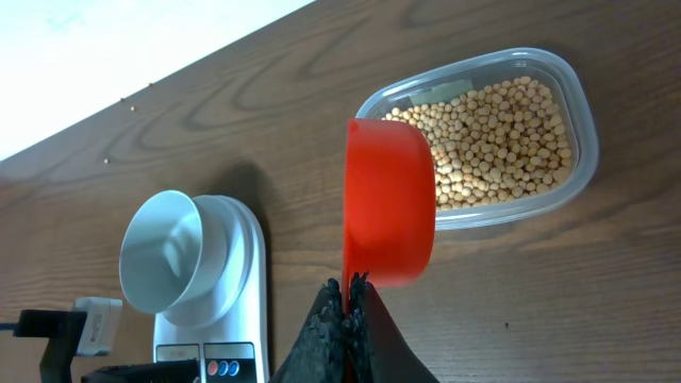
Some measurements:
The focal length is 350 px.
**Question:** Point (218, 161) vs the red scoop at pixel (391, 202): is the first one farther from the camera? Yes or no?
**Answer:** Yes

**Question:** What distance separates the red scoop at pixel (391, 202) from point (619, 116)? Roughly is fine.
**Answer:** Approximately 264 millimeters

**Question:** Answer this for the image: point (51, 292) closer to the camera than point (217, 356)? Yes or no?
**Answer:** No

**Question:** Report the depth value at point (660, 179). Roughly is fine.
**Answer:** Approximately 242 millimeters

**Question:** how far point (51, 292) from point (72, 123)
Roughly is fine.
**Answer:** Approximately 320 millimeters

